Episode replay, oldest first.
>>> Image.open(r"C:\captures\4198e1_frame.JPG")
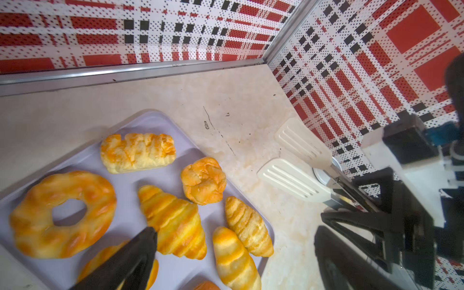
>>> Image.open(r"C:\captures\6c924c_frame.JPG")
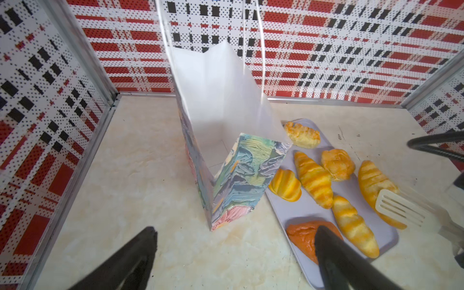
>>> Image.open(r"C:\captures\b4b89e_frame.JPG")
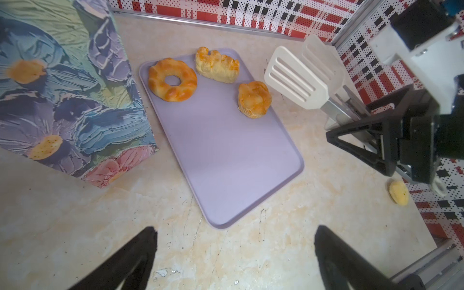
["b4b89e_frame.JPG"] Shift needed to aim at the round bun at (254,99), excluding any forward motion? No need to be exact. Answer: 49 millimeters right, then 3 millimeters up
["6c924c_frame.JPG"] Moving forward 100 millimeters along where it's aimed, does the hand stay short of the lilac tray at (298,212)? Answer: Yes
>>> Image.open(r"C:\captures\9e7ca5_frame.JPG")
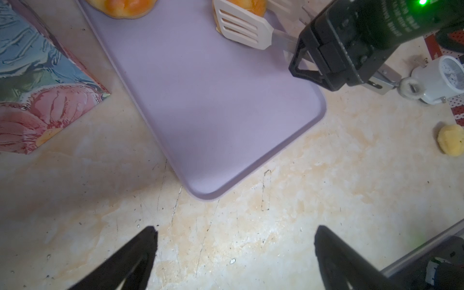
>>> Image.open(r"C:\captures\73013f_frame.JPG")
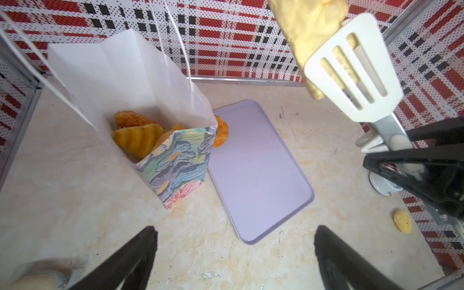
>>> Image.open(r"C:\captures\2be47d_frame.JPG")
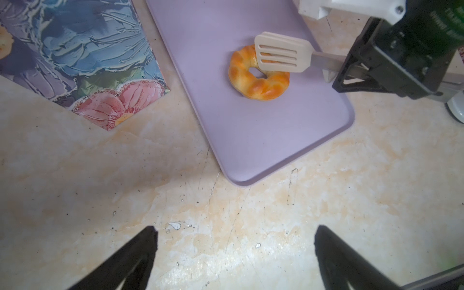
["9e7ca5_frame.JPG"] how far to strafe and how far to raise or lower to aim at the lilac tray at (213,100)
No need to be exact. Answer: 30 millimeters left, then 31 millimeters up
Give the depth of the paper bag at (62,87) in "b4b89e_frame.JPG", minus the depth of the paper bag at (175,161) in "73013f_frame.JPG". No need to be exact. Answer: -124 millimeters
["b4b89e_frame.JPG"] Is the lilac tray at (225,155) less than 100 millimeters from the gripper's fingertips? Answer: No
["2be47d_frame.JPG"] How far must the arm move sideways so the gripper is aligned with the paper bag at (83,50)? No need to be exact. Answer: 138 millimeters left
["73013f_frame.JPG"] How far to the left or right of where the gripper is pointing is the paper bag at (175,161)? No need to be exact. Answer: 91 millimeters left
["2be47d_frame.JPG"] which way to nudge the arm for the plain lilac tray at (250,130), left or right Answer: Right
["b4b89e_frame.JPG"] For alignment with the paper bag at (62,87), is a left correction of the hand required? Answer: Yes
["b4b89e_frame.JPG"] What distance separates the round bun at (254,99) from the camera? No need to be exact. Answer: 377 millimeters
